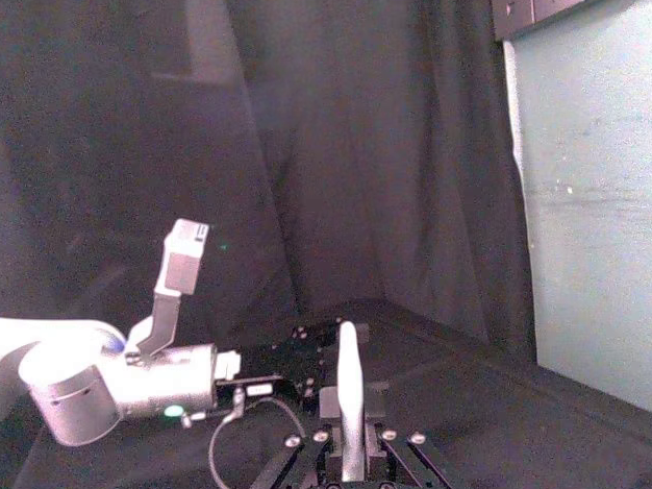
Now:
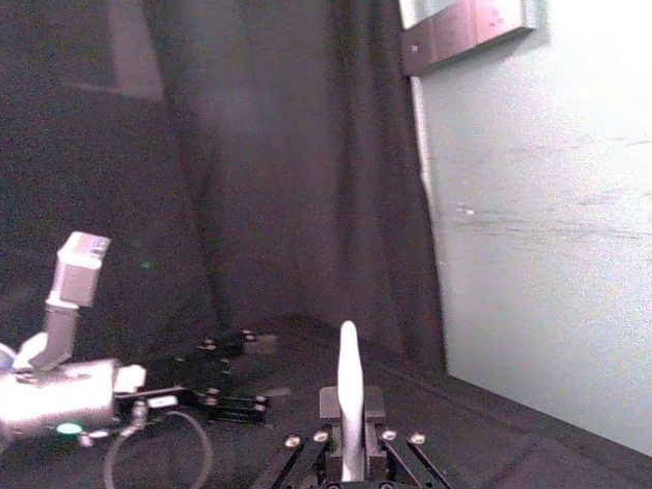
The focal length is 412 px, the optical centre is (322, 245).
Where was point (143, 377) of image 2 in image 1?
[239, 364]
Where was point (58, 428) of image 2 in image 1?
[164, 410]
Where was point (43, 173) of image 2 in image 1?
[134, 161]
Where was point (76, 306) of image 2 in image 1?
[179, 293]
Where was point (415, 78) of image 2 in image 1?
[507, 43]
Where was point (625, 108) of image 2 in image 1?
out of view
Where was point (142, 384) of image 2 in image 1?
[239, 371]
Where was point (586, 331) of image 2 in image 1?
out of view
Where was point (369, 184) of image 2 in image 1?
[452, 162]
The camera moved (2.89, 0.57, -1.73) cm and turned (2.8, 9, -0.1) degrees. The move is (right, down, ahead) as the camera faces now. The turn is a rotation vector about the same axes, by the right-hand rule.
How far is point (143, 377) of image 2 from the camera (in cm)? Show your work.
Same point in image 1: (239, 364)
Lens distortion: small
Corrected for the turn = (239, 364) rotated by (-2.8, -9, 0.1) degrees = (167, 392)
Shift in x = 167 − 143 = 24 px
Pixels from centre = 167 − 322 = -155 px
Depth = (focal length × move right − pixels from centre × move ahead) ÷ shift = (412 × 2.89 − (-155) × (-1.73)) ÷ 24 = (1190.68 − 268.15) ÷ 24 = 922.53 ÷ 24 = 38.4 cm
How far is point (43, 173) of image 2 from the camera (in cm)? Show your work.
Same point in image 1: (134, 161)
Lens distortion: small
Corrected for the turn = (134, 161) rotated by (-2.8, -9, 0.1) degrees = (51, 175)
Shift in x = 51 − 43 = 8 px, too small to triangulate
Depth by eye ≈ 68.2 cm
